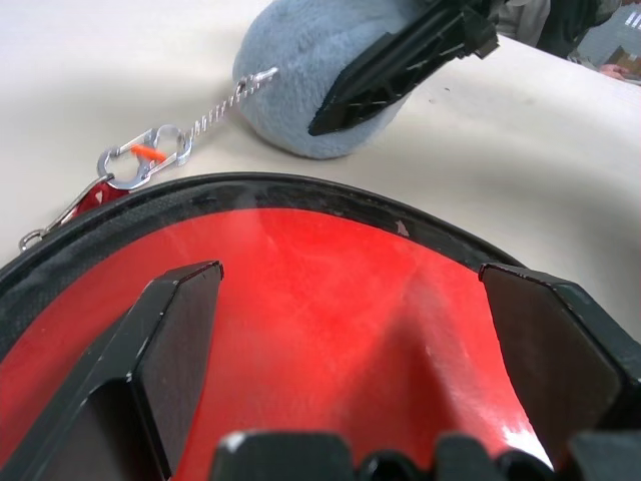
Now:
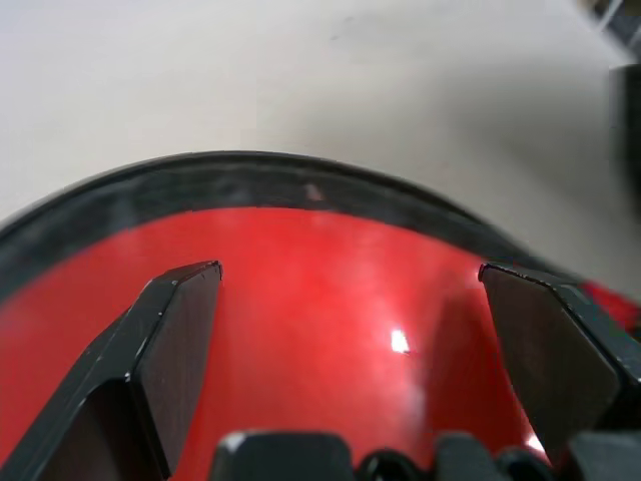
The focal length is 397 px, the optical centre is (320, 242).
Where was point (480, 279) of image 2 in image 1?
on the gripper
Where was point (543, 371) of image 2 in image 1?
on the gripper
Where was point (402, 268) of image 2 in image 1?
[463, 313]
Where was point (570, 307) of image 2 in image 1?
on the gripper
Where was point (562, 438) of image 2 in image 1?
on the gripper
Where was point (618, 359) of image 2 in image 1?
on the gripper
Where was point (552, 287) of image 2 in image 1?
on the gripper
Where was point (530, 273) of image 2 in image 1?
on the gripper
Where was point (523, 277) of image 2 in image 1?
on the gripper
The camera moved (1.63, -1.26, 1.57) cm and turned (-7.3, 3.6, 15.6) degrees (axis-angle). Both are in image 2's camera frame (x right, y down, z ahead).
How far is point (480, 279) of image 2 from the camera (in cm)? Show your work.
In image 1: it moves with the camera, so can't triangulate
Estimated depth ≈ 10.9 cm
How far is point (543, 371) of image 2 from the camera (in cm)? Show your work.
In image 1: it moves with the camera, so can't triangulate
Estimated depth ≈ 7.5 cm
